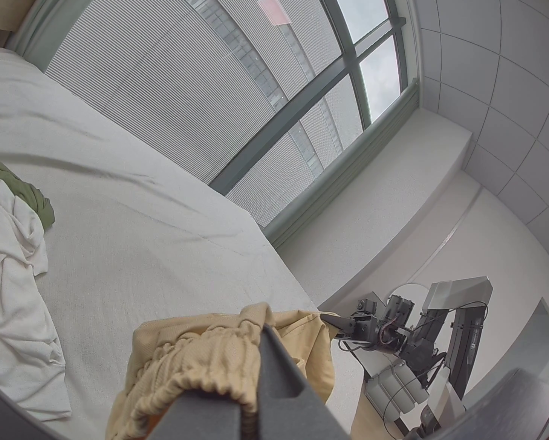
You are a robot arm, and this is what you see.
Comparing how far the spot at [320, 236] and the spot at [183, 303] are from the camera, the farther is the spot at [320, 236].
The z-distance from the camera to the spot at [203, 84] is 986 millimeters.
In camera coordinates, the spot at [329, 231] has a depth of 2110 millimeters.
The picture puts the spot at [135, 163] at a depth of 603 millimeters.
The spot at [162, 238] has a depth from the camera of 441 millimeters.
